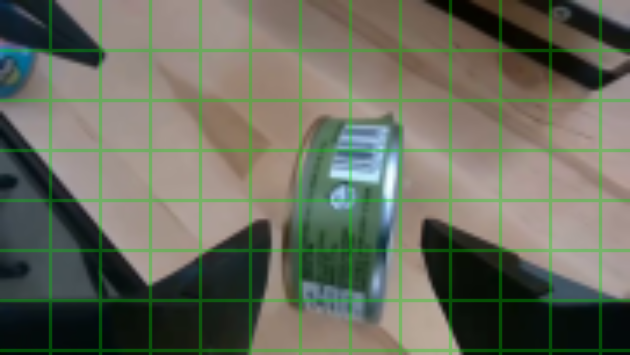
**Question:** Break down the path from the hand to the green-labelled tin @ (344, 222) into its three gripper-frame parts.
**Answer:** The end effector reaches the green-labelled tin @ (344, 222) with its fingertips after moving 0.003 m to the left, 0.007 m up and 0.005 m back.

